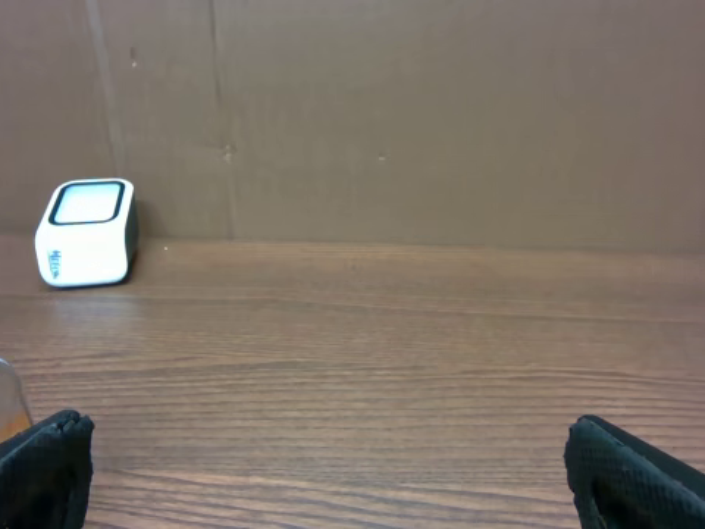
the camera and the scanner at (87,232) more than 900 mm apart?
Answer: nope
How far do you reckon the scanner at (87,232) is from the spot at (654,279)?
Answer: My estimate is 634 mm.
Find the real distance, not the image one, between the spot at (444,200) and the spot at (251,216).
Answer: Around 252 mm.
Tell me the distance from the viewpoint to the spot at (444,200).
Answer: 611 mm, roughly.
Order the spot at (251,216) and the spot at (118,285) by distance to the camera: which is closest?
Answer: the spot at (118,285)
How far away from the viewer does the spot at (654,279) sit?
Answer: Estimated at 557 mm.
How far does the camera sit from the spot at (633,275)?
Answer: Somewhere near 568 mm.
what is distance between the spot at (633,275) and the spot at (456,196)
Answer: Looks like 227 mm.
